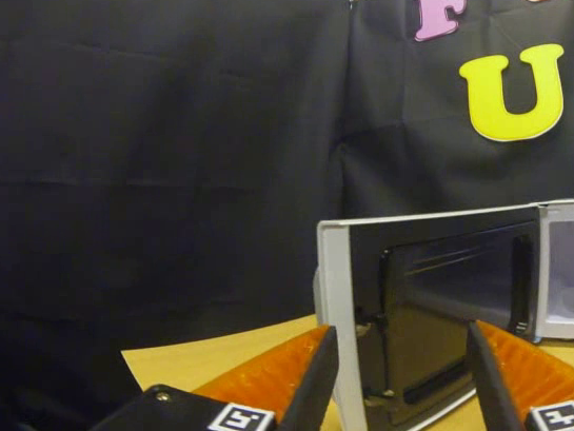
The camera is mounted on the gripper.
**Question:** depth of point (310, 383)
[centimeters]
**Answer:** 10.7 centimeters.

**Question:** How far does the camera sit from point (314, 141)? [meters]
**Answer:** 1.136 meters.

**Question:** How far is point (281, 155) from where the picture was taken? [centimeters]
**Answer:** 108.0 centimeters.

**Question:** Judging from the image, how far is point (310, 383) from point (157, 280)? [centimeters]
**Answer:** 86.9 centimeters.

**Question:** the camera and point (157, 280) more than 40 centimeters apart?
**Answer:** Yes.

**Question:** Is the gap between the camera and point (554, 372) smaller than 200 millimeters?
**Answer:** Yes.

